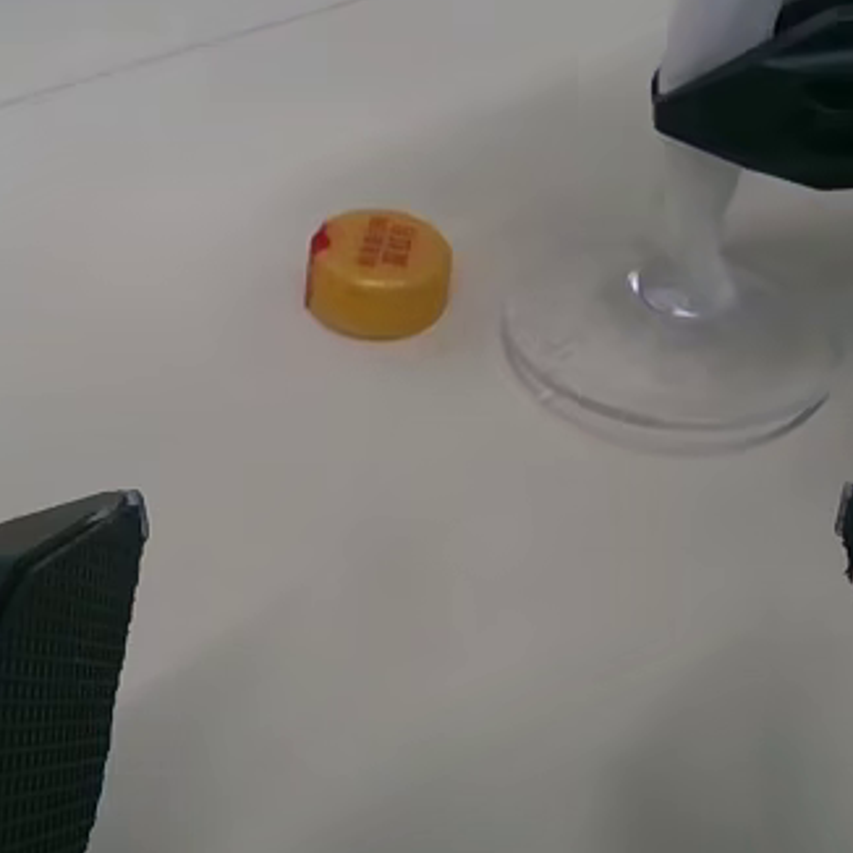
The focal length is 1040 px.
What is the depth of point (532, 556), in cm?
17.5
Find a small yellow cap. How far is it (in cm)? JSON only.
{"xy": [378, 268], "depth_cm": 20.4}
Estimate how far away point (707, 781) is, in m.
0.141
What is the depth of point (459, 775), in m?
0.143
